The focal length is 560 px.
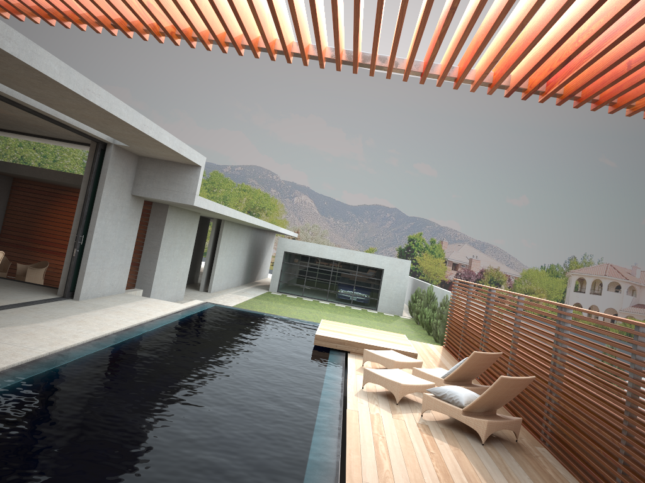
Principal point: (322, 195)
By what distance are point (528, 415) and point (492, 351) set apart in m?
2.56

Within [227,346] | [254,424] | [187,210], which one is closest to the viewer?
[254,424]

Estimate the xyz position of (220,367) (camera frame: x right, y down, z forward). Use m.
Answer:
(-1.44, 2.44, 7.85)

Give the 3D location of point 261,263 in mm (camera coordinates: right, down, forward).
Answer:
(-3738, 4205, 33880)

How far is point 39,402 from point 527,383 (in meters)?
5.38

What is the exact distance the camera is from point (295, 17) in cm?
297

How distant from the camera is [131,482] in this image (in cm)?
402

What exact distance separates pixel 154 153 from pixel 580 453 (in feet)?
31.0

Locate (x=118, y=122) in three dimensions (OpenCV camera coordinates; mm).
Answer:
(-3197, -1130, 8732)

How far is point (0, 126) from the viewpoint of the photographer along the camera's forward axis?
1209cm

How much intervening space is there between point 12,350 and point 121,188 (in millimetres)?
5875

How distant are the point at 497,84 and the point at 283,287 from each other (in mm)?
25574

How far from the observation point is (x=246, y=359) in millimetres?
8668

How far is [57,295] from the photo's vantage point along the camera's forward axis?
11189mm

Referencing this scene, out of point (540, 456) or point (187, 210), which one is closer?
point (540, 456)

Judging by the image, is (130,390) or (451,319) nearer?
(130,390)

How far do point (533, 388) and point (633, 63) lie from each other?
229 inches

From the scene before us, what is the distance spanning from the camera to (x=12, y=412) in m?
4.91

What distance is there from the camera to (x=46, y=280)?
15.9m

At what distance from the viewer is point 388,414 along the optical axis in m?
6.97

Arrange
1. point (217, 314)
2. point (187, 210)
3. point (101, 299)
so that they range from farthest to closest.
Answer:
point (187, 210)
point (217, 314)
point (101, 299)

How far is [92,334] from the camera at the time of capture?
8448 millimetres

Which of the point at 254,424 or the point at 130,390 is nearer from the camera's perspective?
the point at 254,424
